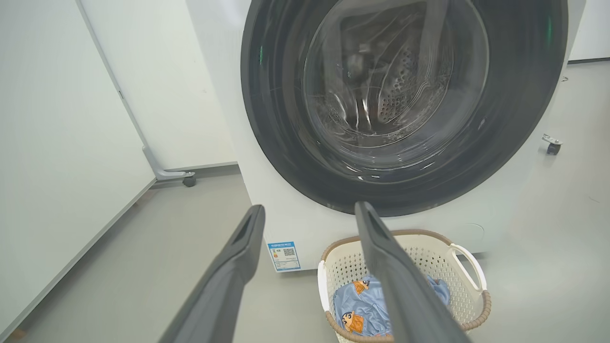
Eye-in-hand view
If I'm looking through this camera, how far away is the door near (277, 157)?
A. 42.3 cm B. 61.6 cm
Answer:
A
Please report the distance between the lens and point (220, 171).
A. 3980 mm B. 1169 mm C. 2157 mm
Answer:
B
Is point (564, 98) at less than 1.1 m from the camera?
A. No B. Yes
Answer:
A
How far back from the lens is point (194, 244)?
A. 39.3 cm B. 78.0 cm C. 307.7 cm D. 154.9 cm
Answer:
B
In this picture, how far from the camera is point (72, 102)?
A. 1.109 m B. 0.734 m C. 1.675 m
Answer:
B
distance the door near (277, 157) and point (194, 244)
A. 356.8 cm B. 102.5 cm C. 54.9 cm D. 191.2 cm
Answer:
C
